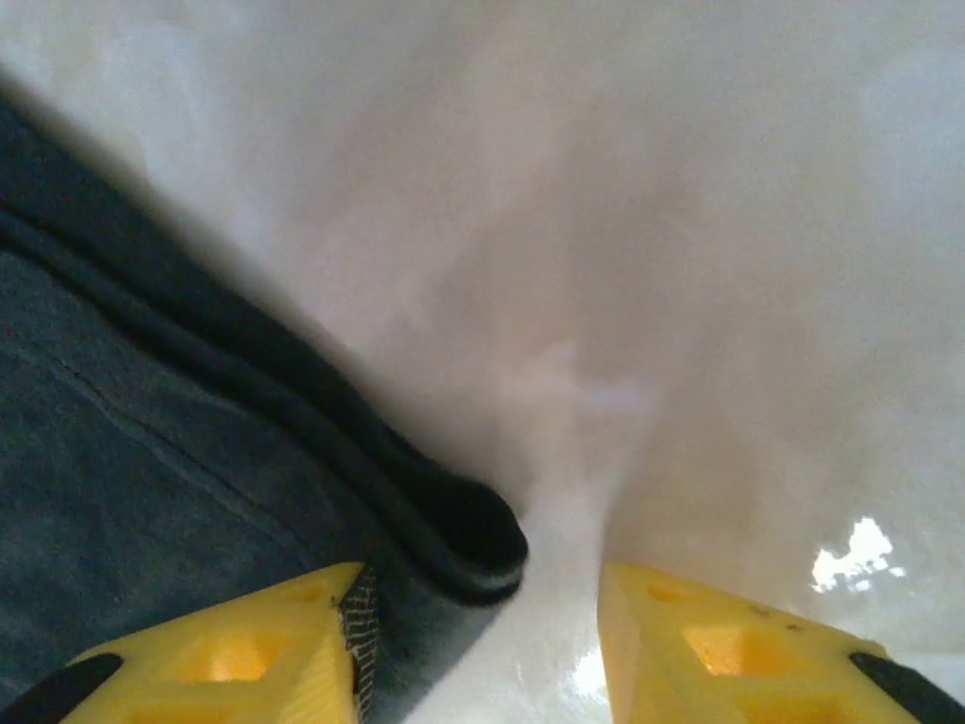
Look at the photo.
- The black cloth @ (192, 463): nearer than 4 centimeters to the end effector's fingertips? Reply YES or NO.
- NO
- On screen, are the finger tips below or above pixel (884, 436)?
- below
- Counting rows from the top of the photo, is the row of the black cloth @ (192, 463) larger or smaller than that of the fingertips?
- smaller
